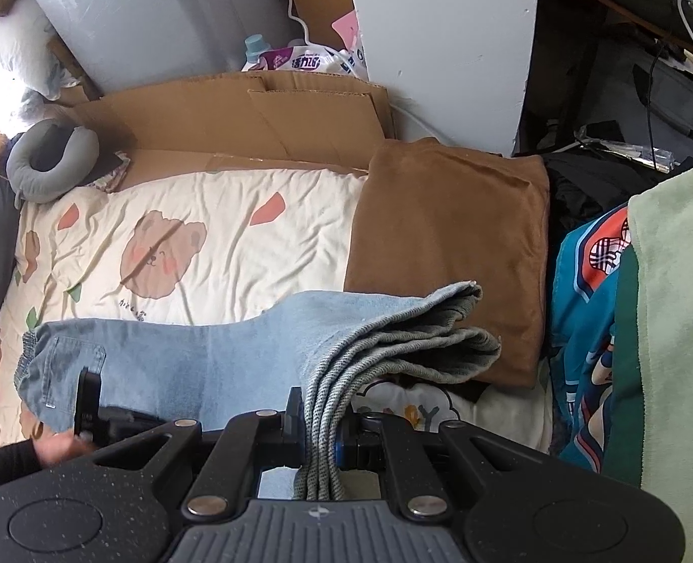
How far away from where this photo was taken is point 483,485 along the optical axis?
5.9 centimetres

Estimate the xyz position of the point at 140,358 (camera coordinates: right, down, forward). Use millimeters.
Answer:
(-375, 136, 593)

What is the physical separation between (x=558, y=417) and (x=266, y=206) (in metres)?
0.65

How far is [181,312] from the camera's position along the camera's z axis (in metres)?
0.65

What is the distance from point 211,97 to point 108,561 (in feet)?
2.68

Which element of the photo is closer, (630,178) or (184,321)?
(630,178)

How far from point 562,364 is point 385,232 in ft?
1.07

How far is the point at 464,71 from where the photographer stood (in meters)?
0.47

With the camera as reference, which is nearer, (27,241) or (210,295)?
(210,295)

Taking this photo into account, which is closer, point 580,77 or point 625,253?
point 625,253

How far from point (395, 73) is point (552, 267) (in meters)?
0.37

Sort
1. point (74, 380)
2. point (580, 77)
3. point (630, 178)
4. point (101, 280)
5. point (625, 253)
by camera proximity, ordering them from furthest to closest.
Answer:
point (101, 280)
point (74, 380)
point (580, 77)
point (630, 178)
point (625, 253)

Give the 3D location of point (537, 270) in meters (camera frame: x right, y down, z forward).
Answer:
(0.271, -0.020, 0.480)

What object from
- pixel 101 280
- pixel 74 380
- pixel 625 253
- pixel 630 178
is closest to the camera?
pixel 625 253

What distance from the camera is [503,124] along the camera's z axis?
53.5cm

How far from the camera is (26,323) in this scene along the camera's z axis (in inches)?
27.62

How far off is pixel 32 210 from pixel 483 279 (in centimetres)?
116.6

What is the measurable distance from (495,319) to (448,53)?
0.39m

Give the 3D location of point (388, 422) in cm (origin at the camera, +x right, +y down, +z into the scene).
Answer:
(1.1, 3.6, 9.0)

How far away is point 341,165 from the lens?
730mm

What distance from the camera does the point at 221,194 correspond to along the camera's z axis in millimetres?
766

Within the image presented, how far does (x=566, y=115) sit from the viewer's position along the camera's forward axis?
0.61 m

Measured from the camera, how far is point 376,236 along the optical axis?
515 millimetres
